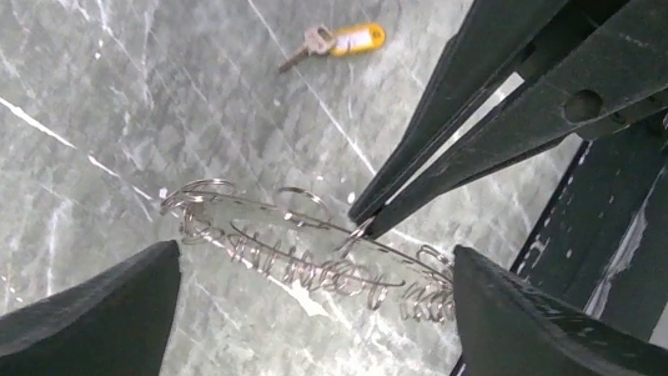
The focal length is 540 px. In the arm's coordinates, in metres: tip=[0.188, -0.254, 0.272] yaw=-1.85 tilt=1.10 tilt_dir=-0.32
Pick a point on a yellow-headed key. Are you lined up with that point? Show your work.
Yellow-headed key: at (346, 40)
Going straight down, the gripper lands at: (296, 288)
Gap right in the image: about 0.034 m
Gap up in the image: about 0.196 m
Image right, in the arm's axes = (cos(yaw), sin(yaw)) = (cos(-1.85), sin(-1.85)) = (-0.276, -0.961)
Image up, in the arm's axes = (-sin(yaw), cos(yaw)) = (0.961, -0.276)
Move = gap right * image right + gap up * image up = 0.034 * (-0.276, -0.961) + 0.196 * (0.961, -0.276) = (0.179, -0.087) m
Target = tip + move = (0.188, -0.254) + (0.179, -0.087) = (0.367, -0.341) m
Distance to move = sqrt(0.179^2 + (-0.087)^2) = 0.199 m
Lined up (within 0.02 m)? 0.199 >= 0.02, so no
